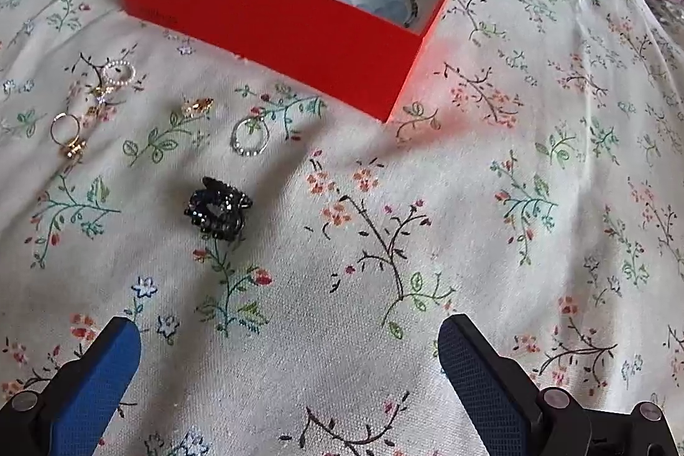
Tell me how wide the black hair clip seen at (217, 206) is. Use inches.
1.0 inches.
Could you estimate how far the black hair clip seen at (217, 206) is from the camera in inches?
5.9 inches.
